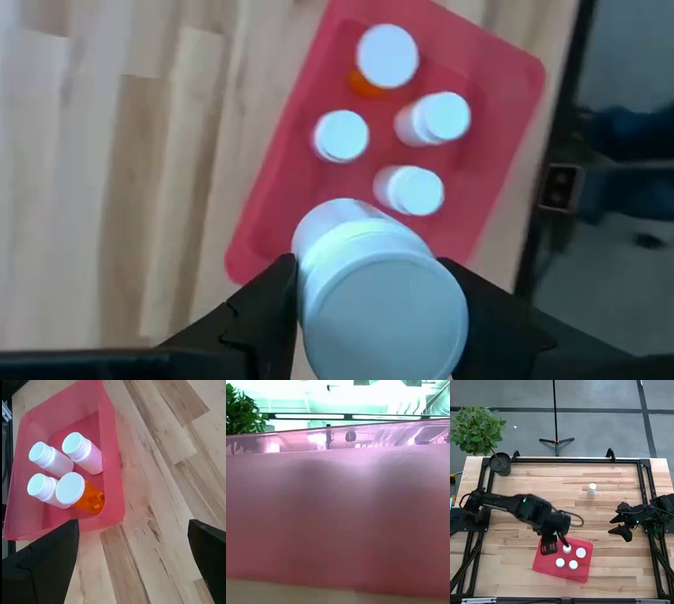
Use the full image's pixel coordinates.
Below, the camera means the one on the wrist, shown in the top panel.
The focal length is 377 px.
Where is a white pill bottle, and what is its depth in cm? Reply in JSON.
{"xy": [382, 326], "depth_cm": 7.8}
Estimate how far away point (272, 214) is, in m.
0.348
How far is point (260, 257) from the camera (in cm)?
34.9
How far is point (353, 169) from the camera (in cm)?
35.5
